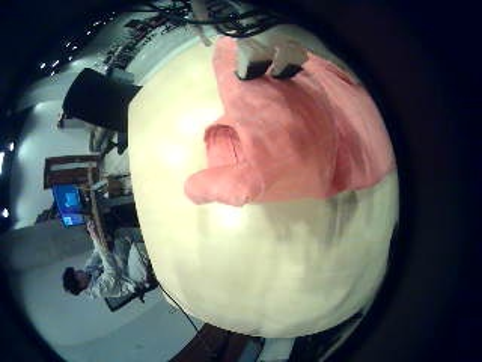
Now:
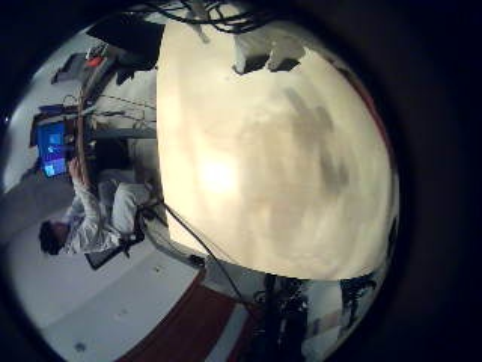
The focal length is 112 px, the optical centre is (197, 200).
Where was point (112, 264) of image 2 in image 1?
[129, 307]
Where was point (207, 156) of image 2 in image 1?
[170, 270]
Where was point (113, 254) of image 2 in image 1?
[130, 299]
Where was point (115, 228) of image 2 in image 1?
[130, 278]
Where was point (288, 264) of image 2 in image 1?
[231, 326]
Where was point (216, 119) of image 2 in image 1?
[169, 255]
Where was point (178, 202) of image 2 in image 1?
[165, 284]
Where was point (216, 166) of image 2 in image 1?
[175, 276]
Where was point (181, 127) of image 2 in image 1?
[156, 251]
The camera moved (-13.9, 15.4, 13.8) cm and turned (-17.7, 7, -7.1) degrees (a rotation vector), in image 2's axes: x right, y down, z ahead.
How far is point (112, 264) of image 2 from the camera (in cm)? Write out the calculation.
Match in image 1: (129, 307)
Lens distortion: too large to triangulate
Depth by eye: about 126.6 cm
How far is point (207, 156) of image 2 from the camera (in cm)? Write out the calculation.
Match in image 1: (170, 270)
Lens distortion: too large to triangulate
Depth by eye: about 16.3 cm
